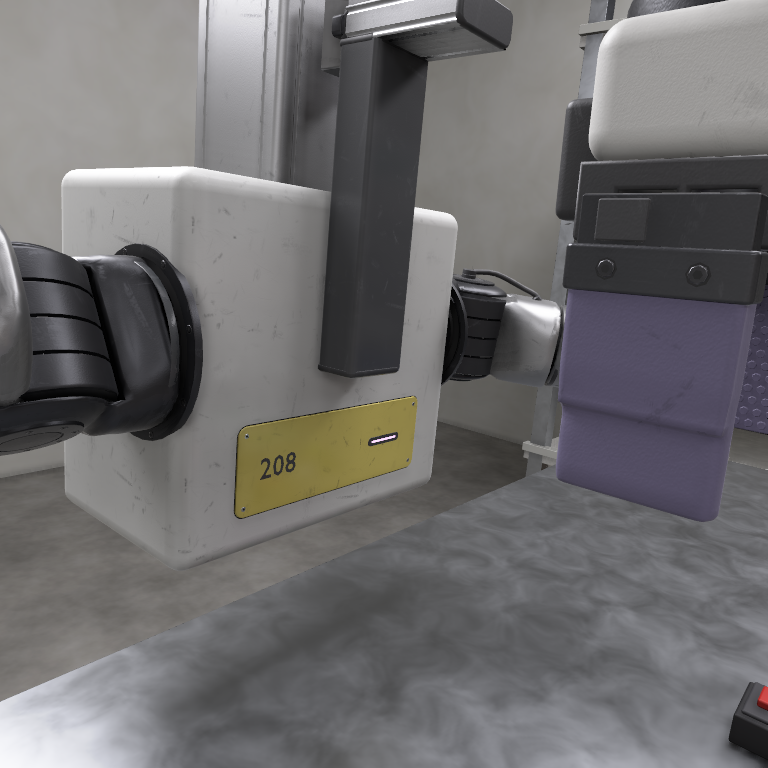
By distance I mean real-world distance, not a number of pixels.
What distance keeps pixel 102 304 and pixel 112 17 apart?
10.469 feet

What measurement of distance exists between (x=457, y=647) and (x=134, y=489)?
0.342 meters

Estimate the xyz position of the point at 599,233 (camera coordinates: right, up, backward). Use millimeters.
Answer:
(50, 35, -150)

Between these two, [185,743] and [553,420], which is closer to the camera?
[185,743]

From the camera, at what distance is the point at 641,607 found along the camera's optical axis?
0.723 meters

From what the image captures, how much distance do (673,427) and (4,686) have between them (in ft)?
6.467

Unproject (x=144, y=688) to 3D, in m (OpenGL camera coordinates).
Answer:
(-0.194, -0.247, -0.525)

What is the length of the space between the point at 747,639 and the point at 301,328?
1.883 feet

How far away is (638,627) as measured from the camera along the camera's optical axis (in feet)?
2.235

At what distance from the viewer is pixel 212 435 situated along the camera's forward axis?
439mm

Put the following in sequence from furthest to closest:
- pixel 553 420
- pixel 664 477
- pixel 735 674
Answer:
pixel 553 420 > pixel 735 674 > pixel 664 477

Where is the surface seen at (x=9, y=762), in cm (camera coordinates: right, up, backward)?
(-25.6, -25.9, -44.1)

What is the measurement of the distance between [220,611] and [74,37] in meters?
3.043

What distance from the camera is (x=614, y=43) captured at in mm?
155

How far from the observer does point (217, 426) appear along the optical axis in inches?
17.34

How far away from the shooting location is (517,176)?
4.102m

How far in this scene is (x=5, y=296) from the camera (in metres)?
0.277

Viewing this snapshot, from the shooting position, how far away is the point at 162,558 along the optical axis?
447 millimetres

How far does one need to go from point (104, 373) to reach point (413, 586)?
467 millimetres

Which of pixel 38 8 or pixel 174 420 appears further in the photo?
pixel 38 8

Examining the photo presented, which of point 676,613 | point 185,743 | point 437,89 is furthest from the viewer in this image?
point 437,89

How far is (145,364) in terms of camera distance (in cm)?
39.6

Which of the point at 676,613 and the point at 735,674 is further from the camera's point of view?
the point at 676,613
